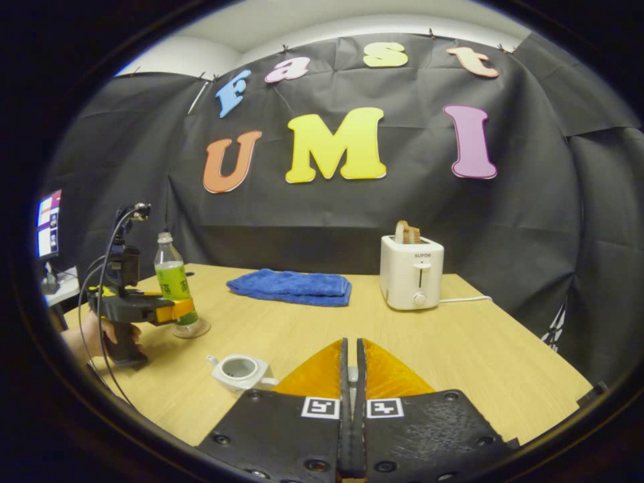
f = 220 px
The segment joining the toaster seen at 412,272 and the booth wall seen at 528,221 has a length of 49 centimeters.
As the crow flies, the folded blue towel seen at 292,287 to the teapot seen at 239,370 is 36 centimeters.
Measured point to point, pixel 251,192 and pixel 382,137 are 52 centimeters apart.
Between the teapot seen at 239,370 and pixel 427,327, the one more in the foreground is the teapot seen at 239,370.
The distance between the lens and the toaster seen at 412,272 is 41 centimeters.
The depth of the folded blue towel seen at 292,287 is 56 centimeters.
